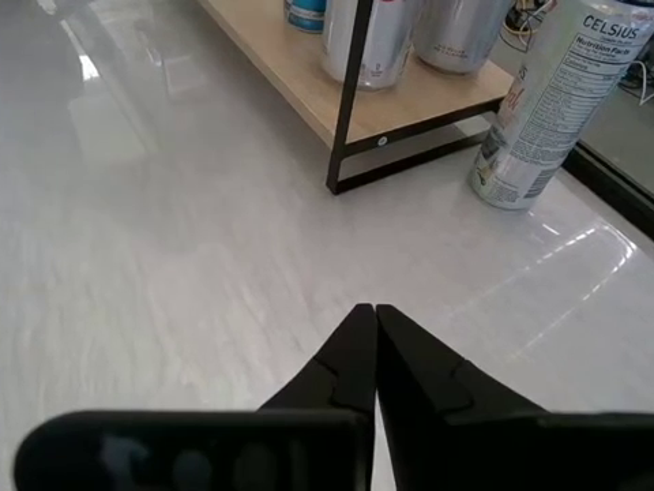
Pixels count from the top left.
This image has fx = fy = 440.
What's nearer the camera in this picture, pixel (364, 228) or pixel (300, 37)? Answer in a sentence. Of pixel (364, 228) and pixel (300, 37), the one in front from the camera's view is pixel (364, 228).
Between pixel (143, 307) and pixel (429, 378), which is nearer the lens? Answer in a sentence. Pixel (429, 378) and pixel (143, 307) differ in depth, and the closer of them is pixel (429, 378).
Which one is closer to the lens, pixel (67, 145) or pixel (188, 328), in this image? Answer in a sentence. Weighing pixel (67, 145) against pixel (188, 328) for camera distance, the nearer is pixel (188, 328).
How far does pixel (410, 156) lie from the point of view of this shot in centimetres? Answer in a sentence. In camera coordinates, pixel (410, 156) has a depth of 37.7 cm.
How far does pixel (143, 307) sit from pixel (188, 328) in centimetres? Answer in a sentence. Pixel (188, 328) and pixel (143, 307) are 3.0 cm apart.
